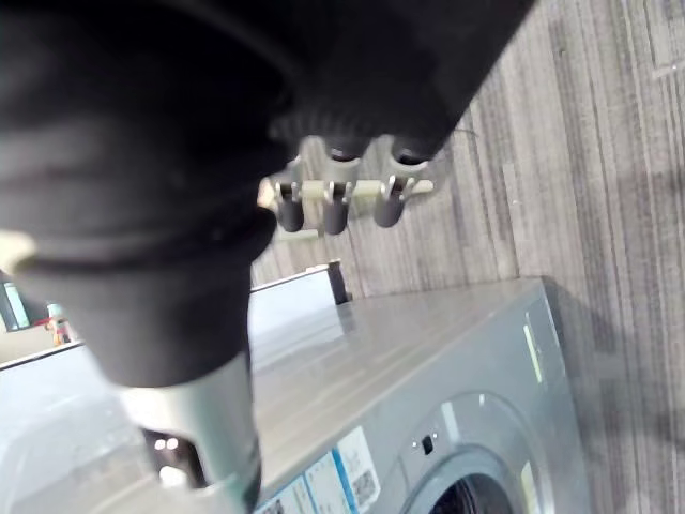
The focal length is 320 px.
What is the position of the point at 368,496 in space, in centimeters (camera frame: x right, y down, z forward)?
(3.1, 19.9, 28.3)

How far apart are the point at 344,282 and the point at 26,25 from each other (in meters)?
0.997

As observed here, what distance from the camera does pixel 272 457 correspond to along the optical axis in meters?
0.287

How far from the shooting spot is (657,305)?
0.501 metres

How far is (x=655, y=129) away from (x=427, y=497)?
0.568 meters

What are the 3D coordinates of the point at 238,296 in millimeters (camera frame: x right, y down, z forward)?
(-19, 5, 63)

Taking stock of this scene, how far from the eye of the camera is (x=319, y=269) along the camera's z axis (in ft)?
3.098

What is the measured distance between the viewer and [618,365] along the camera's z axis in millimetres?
564

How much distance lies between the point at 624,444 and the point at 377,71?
83.5 centimetres

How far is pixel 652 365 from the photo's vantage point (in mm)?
526

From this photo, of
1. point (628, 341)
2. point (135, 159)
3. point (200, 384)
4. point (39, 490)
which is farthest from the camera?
point (628, 341)

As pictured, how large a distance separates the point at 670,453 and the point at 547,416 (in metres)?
0.270

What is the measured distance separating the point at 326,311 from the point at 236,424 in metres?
0.849

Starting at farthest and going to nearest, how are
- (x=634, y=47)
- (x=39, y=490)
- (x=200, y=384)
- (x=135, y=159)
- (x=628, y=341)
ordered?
(x=628, y=341) → (x=634, y=47) → (x=39, y=490) → (x=200, y=384) → (x=135, y=159)

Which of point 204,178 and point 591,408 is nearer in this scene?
point 204,178

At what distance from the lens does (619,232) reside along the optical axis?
1.674 ft

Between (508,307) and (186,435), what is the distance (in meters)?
0.505

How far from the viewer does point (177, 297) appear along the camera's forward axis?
54 mm

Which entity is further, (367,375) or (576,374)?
(576,374)

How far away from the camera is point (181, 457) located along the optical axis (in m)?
0.069

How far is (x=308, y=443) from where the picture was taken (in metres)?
0.285

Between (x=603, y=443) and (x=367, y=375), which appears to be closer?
(x=367, y=375)

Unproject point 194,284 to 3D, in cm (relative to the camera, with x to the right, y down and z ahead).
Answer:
(-2.3, 0.3, 5.5)
